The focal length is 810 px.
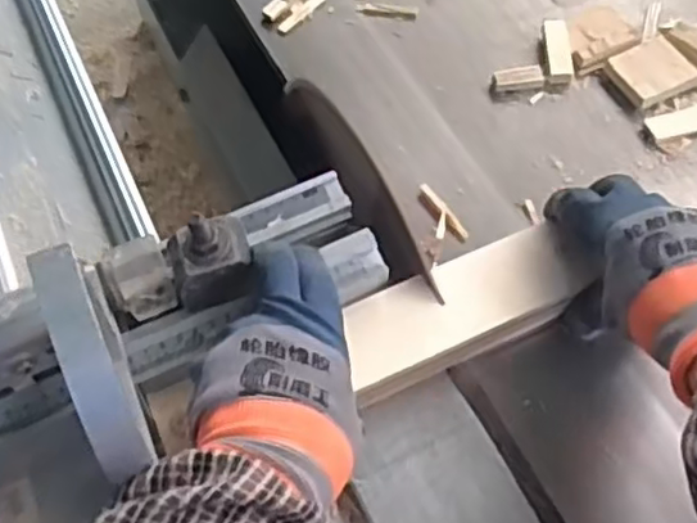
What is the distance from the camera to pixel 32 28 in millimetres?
813

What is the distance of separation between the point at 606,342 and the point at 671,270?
4.13 inches

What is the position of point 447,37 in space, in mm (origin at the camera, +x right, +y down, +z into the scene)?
(81, -183, 661)

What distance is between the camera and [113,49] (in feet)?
2.933

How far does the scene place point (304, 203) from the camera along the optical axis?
503mm

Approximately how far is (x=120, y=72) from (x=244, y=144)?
0.926 ft

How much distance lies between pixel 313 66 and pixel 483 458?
33.3cm

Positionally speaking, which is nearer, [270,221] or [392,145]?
[270,221]

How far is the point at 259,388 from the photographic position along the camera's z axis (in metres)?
0.390

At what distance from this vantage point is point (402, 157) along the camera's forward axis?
595 mm

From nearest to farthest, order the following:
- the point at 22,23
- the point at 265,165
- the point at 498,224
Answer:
the point at 498,224, the point at 265,165, the point at 22,23

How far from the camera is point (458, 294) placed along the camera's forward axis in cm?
49.9

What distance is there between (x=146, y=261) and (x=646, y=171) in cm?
35.4

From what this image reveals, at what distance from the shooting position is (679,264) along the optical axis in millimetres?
430

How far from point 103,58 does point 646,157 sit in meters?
0.590

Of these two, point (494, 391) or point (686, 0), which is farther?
point (686, 0)

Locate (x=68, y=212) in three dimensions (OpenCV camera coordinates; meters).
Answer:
(-0.244, -0.042, 0.695)

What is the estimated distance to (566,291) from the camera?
50.0 centimetres

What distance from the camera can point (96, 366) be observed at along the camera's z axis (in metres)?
0.320

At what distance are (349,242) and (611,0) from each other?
352 mm

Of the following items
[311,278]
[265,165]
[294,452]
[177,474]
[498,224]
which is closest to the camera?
[177,474]

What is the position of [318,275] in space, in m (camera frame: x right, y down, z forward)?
(-0.016, 0.007, 0.437)

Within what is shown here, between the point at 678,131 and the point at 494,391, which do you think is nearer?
the point at 494,391
